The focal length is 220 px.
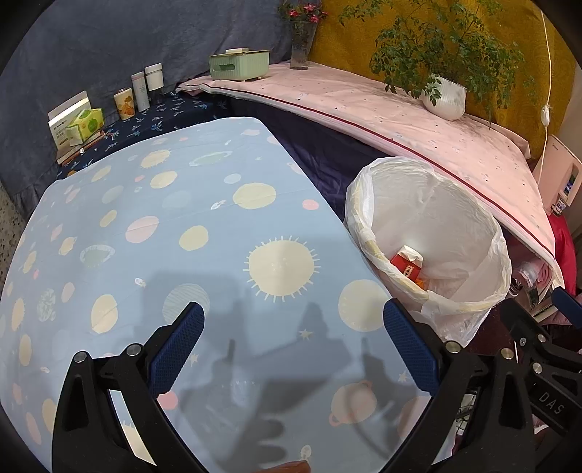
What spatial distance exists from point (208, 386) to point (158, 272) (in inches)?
4.83

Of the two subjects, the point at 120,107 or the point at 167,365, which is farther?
the point at 120,107

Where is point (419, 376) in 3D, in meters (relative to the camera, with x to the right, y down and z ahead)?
(0.050, 0.055, 0.064)

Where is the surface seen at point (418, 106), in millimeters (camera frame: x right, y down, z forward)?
(428, -441, 575)

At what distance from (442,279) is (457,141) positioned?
0.344 metres

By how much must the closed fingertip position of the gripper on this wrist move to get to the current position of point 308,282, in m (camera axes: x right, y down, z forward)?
(0.015, 0.007, 0.066)

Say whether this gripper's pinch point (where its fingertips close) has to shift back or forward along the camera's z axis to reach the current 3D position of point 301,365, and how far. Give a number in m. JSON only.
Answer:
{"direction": "forward", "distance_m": 0.019}

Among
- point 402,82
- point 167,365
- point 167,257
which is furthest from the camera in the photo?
point 402,82

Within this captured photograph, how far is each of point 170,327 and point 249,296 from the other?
0.355ft

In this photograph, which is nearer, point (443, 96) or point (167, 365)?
point (167, 365)

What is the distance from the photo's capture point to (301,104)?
1.471 ft

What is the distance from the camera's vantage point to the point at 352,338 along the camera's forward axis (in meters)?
0.164

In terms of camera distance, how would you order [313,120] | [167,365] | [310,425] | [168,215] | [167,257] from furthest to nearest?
[313,120]
[168,215]
[167,257]
[310,425]
[167,365]

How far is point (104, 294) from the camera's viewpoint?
17.2 cm

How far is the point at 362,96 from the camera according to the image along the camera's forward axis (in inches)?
21.07

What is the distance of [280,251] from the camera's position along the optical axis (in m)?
0.219

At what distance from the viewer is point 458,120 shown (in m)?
0.562

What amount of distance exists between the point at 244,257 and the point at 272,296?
50 mm

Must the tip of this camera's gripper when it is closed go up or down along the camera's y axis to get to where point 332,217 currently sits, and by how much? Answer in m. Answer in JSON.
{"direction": "up", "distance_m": 0.056}

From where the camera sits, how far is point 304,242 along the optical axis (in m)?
0.226

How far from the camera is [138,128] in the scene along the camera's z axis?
564 mm

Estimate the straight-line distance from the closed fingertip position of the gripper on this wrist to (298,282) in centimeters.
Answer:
6.7

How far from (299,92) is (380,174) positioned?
1.064 feet

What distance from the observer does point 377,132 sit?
1.201 feet

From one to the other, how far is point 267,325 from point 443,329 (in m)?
0.175

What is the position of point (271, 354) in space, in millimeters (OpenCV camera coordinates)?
(-15, 91, 155)

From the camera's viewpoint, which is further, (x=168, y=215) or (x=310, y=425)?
(x=168, y=215)
